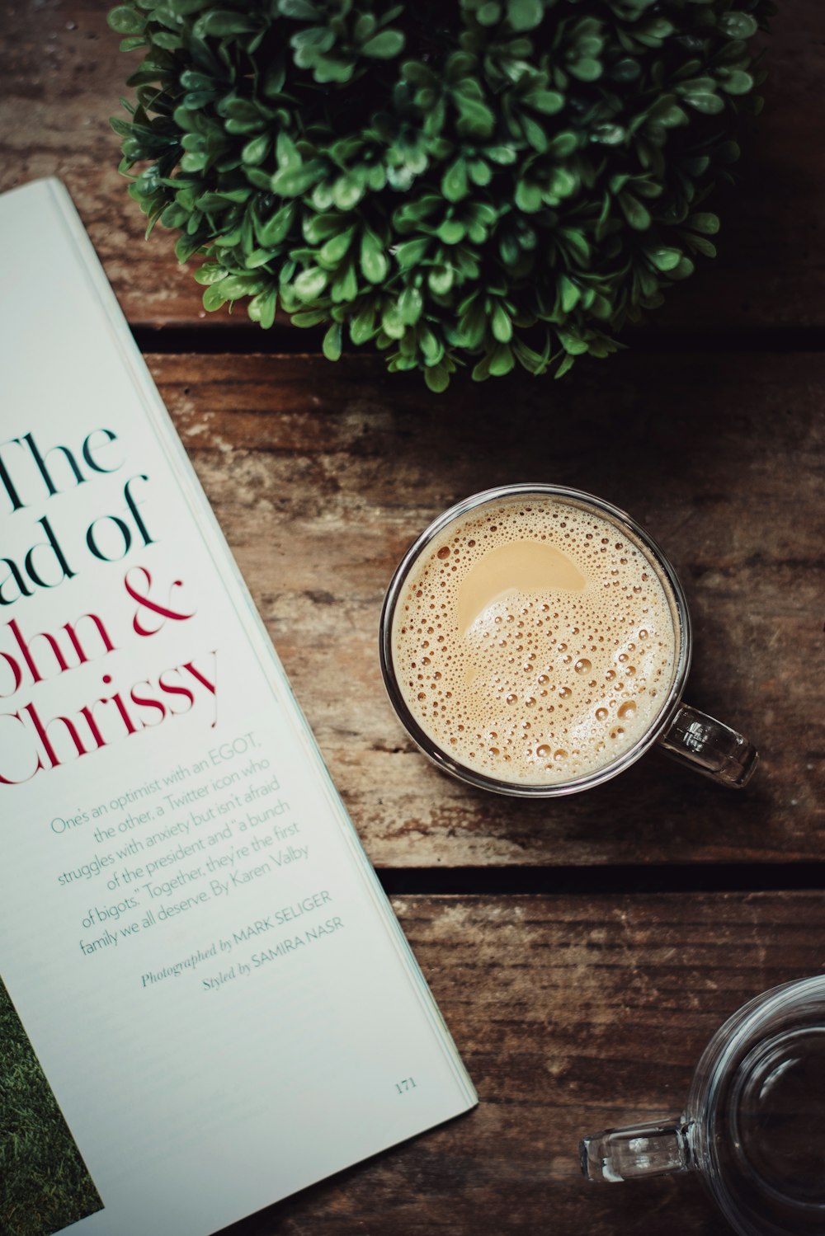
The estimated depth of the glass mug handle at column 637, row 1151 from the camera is 0.301 m.
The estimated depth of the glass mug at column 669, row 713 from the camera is 0.297 m.
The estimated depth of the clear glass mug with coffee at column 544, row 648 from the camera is 0.303 m.
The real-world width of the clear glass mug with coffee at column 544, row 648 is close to 0.085 m.
